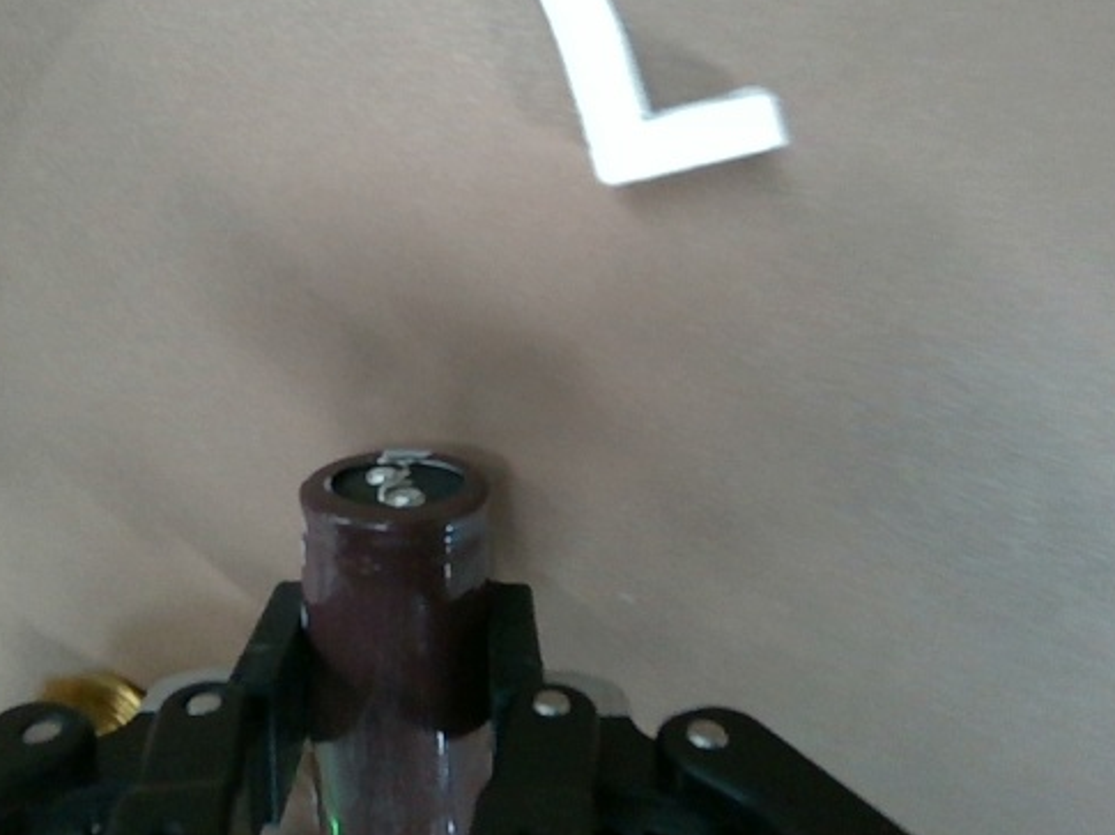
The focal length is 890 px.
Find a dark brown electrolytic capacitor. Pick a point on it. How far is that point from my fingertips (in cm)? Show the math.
Where the fingertips would meet: at (399, 666), depth ≈ 16.4 cm
Dark brown electrolytic capacitor: at (394, 516), depth ≈ 12.8 cm
Ahead = object depth - fingertip depth = 12.8 - 16.4 = -3.6 cm
Right of the fingertips ≈ 0.2 cm
Down from the fingertips ≈ -3.5 cm
Total distance = sqrt(ahead^2 + right^2 + down^2) = sqrt((-3.6)^2 + 0.2^2 + (-3.5)^2) = 5.0 cm
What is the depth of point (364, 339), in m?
0.162
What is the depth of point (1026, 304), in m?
0.145
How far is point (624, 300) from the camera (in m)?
0.154
